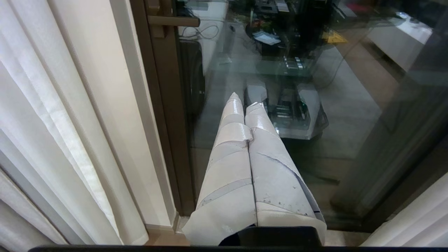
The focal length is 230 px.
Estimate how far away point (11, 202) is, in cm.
60.0
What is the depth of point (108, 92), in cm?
49.7
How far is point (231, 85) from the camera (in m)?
0.609
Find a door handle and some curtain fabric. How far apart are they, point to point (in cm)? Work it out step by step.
Door handle: pixel (159, 21), depth ≈ 45.4 cm
Curtain fabric: pixel (55, 147), depth ≈ 45.7 cm
Offset across the image ≈ 33.3 cm
Depth offset = 45.7 - 45.4 = 0.3 cm
Straight-line distance = √(offset across the image² + depth offset²) = √(33.3² + 0.3²) = 33.3 cm
